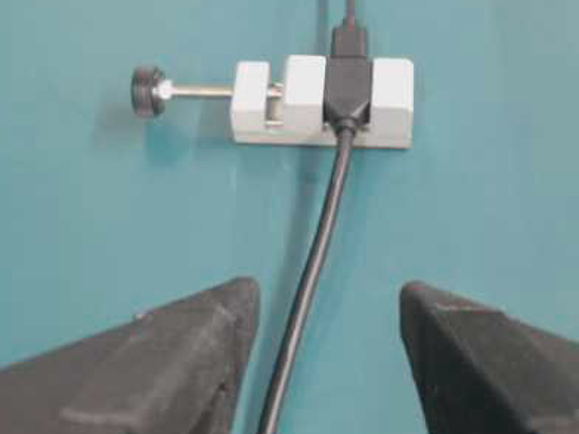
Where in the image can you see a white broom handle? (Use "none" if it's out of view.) none
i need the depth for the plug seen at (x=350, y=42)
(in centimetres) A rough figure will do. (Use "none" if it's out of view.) About 33 cm
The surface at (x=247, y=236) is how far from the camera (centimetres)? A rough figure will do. About 31 cm
